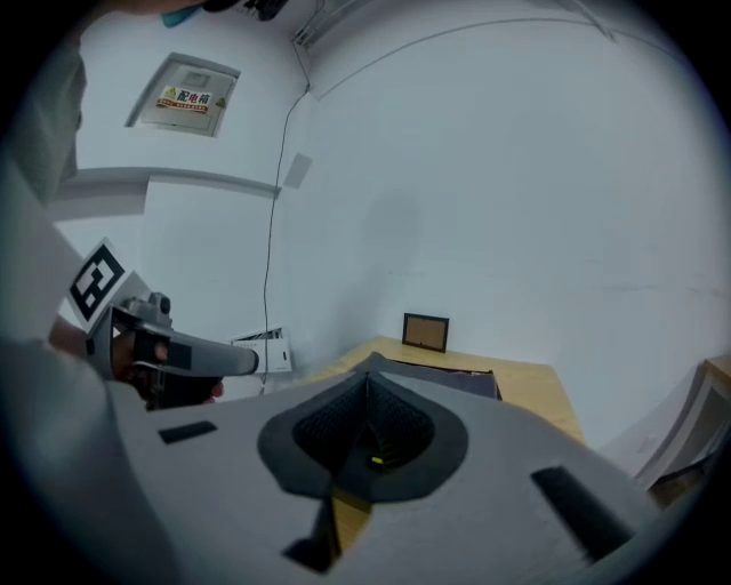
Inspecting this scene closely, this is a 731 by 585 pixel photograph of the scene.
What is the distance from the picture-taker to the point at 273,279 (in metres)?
0.905

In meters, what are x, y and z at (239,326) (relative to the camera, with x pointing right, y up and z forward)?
(-0.649, -0.190, 0.755)

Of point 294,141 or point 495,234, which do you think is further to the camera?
point 294,141

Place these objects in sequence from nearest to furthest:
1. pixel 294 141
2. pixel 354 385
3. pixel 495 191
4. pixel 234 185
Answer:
pixel 354 385 < pixel 495 191 < pixel 234 185 < pixel 294 141

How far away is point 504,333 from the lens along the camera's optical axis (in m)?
0.398

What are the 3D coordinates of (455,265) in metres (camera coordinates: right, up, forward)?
(0.258, 0.068, 0.469)

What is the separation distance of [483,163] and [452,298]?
41.4cm

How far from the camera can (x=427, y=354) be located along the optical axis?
49.4 centimetres

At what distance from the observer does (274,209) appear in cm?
86.1

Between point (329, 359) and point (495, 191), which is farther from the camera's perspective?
point (329, 359)

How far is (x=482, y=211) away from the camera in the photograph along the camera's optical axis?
0.405 metres

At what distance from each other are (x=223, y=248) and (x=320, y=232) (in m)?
0.487

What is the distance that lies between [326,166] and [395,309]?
2.519 feet

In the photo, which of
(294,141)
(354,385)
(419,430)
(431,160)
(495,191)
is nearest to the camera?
(419,430)

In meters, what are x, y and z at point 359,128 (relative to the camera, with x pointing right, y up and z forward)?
(-0.033, 0.725, 0.613)

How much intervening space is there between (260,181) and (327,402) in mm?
1044

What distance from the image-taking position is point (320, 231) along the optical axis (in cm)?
80.0

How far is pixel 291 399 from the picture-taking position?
0.070 meters

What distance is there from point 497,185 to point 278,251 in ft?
3.385

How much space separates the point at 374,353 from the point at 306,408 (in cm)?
29.8

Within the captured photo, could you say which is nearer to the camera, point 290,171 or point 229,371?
point 229,371

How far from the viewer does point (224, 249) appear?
2.246 feet

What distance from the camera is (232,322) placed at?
728mm
